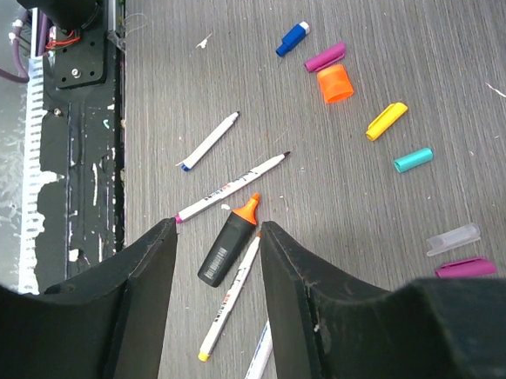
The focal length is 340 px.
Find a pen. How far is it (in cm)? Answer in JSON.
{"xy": [236, 287], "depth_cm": 33.0}
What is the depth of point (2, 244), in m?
0.410
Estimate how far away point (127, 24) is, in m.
0.421
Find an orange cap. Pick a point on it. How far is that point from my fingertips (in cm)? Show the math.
Where the fingertips would meet: pixel (217, 227), depth ~ 14.9 cm
Orange cap: pixel (334, 83), depth ~ 32.7 cm
Ahead = object depth - fingertip depth = 32.7 - 14.9 = 17.8 cm
Right of the fingertips ~ 11.0 cm
Down from the fingertips ~ -11.7 cm
Total distance = sqrt(ahead**2 + right**2 + down**2) = sqrt(17.8**2 + 11.0**2 + (-11.7)**2) = 24.0 cm
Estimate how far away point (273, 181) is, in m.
0.342
